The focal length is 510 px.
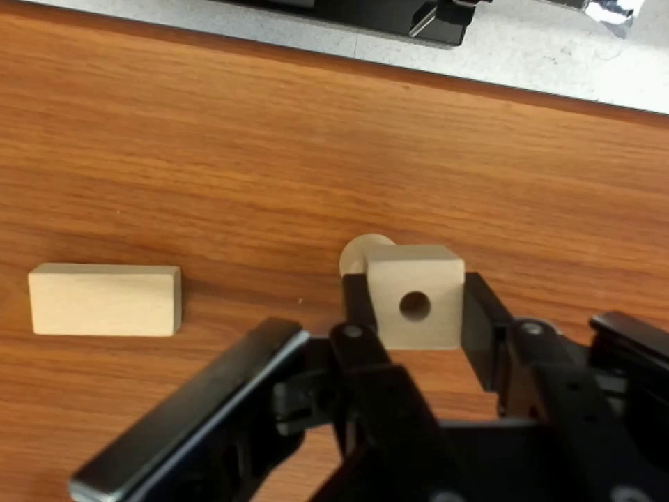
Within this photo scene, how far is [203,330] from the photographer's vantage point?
9.55 inches

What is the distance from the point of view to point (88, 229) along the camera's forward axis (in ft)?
0.75

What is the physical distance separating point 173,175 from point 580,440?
7.55 inches

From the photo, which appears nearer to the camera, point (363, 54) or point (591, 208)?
point (591, 208)

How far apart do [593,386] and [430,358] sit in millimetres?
155

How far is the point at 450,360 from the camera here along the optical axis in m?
0.25

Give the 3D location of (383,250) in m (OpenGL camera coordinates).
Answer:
(0.018, 0.000, -0.184)

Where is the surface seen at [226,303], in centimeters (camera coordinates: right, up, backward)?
(-5.1, -2.5, -24.0)

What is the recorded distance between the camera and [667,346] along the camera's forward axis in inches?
4.70

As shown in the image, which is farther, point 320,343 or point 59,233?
point 59,233

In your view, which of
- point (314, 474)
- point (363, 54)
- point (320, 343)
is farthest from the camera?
point (363, 54)

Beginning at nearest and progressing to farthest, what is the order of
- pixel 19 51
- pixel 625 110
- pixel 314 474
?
pixel 19 51, pixel 625 110, pixel 314 474

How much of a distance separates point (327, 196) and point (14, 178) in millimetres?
137

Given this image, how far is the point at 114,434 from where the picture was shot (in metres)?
0.25

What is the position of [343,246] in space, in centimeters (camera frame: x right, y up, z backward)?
(0.4, 0.2, -23.6)

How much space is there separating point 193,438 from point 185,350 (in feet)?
0.54

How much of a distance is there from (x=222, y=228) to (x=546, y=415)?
0.560 ft

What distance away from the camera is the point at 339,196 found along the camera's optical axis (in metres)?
0.23

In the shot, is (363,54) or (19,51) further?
(363,54)

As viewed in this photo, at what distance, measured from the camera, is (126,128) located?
22.0cm

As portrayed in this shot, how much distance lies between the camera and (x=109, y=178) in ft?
0.74

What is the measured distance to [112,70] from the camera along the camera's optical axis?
0.21 m

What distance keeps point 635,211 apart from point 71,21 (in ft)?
0.87
